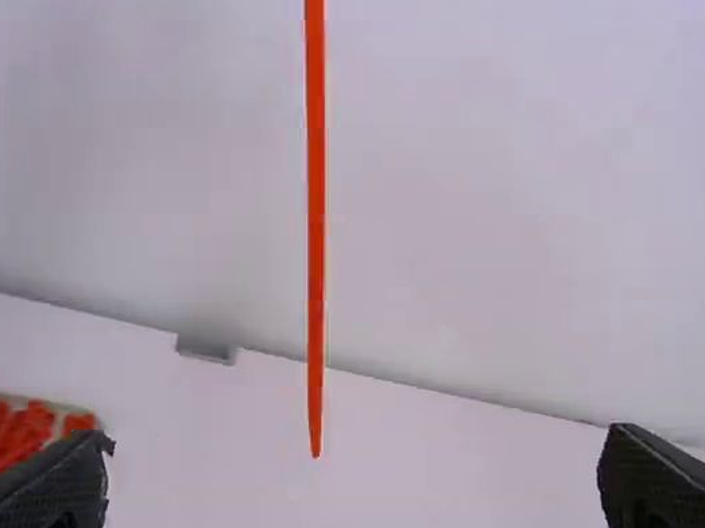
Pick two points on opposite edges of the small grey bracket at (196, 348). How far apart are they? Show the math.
Actual size: about 6.6 cm
Edges: (175, 344), (234, 357)
Size in pixels = sqrt((234 - 175)^2 + (357 - 344)^2) = 60 px
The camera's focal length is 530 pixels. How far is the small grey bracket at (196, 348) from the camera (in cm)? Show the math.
Depth = focal length * actual size / size in pixels = 530 * 6.6 / 60 = 58.3 cm
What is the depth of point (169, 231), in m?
0.549
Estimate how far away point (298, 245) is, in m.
0.577
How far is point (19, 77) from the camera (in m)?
0.455
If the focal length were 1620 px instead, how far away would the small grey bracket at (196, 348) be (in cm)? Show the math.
Depth = focal length * actual size / size in pixels = 1620 * 6.6 / 60 = 178.2 cm
